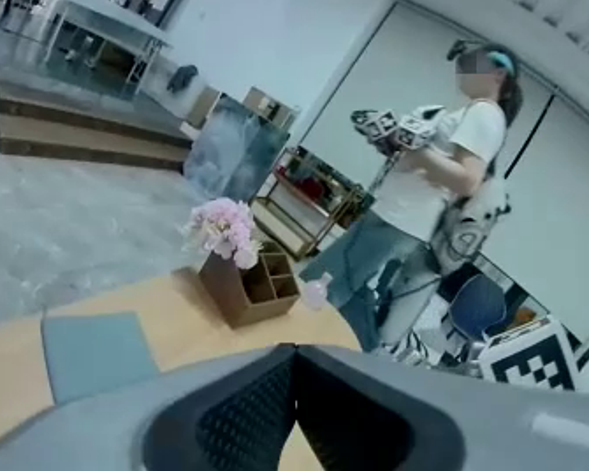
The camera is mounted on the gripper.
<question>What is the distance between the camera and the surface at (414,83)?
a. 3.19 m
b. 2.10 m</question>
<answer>b.</answer>
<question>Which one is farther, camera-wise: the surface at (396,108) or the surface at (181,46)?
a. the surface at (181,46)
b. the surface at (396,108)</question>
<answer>a.</answer>
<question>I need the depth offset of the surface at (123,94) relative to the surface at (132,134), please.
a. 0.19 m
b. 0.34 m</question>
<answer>b.</answer>
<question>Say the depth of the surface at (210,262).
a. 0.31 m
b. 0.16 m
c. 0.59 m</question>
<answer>c.</answer>
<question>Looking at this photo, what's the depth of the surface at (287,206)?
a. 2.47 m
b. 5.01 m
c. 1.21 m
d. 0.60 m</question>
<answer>a.</answer>
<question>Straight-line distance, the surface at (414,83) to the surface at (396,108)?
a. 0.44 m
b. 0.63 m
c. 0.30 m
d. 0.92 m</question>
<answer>c.</answer>
